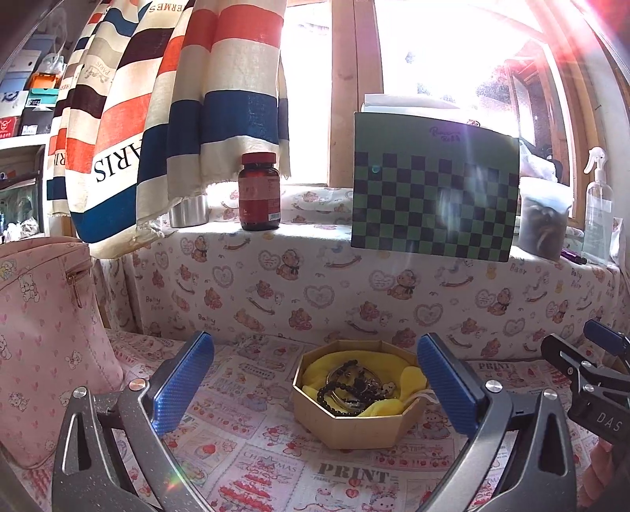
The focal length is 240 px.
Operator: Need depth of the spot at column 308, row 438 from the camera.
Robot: Roughly 16.6 cm from the viewpoint.
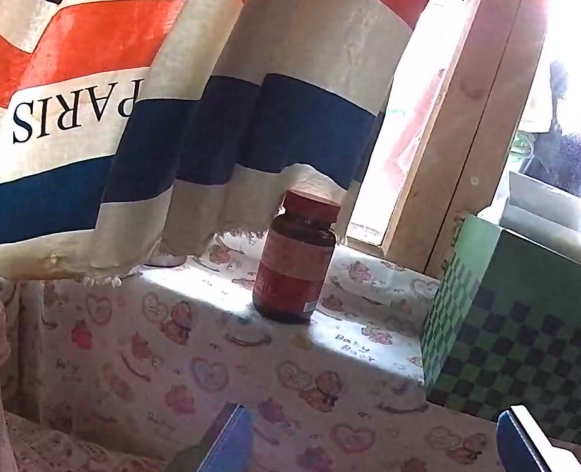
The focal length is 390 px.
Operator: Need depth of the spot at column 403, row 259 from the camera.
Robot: Roughly 42.0 cm from the viewpoint.
